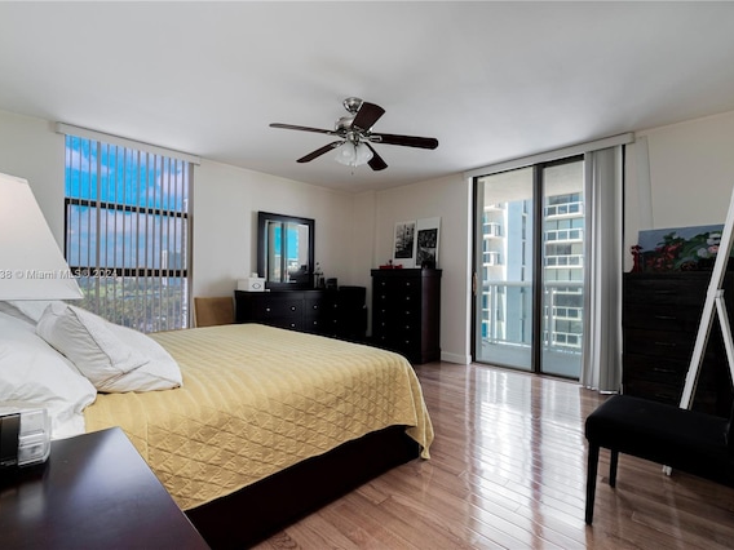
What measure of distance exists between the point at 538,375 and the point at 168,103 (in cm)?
453

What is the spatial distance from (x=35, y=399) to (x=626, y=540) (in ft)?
7.45

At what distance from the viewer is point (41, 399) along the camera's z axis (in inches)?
42.6

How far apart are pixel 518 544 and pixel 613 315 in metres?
2.79

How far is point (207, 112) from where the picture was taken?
301cm

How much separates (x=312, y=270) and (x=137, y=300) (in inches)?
88.9

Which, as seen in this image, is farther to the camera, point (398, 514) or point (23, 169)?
point (23, 169)

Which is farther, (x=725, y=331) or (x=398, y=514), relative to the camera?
(x=725, y=331)

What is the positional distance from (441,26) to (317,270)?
3925 millimetres

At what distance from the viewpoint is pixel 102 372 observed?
4.32 ft

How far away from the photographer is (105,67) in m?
2.34

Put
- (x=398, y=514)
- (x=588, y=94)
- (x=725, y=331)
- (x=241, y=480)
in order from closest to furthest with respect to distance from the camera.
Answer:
(x=241, y=480) < (x=398, y=514) < (x=725, y=331) < (x=588, y=94)

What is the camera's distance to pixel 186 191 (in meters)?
4.16

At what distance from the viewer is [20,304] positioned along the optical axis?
2012 mm

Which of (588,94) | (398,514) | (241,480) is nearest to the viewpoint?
(241,480)

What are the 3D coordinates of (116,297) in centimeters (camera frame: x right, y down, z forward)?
(-256, 23, 365)

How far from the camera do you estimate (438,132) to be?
3351 mm

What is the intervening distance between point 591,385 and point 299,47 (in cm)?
392

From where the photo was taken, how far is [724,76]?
7.95 ft

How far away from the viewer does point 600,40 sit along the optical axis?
2.04m

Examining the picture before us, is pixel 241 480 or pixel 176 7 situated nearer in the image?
pixel 241 480

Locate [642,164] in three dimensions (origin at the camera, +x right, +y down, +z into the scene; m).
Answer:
(2.58, -1.03, 3.35)

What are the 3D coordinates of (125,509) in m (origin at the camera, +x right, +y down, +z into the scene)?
(-0.44, 0.43, 0.65)
